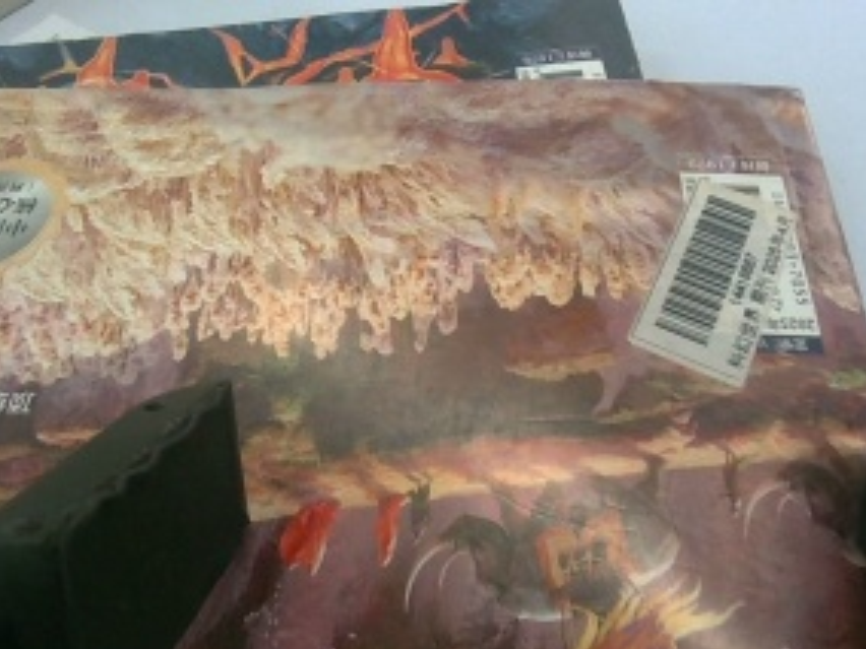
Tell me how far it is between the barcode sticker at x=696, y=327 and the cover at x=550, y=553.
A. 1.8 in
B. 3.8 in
A
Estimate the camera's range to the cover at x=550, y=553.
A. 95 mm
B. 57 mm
A
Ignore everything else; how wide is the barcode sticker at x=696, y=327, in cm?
1.9 cm.
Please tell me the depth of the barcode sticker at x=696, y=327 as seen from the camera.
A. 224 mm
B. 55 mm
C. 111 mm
C
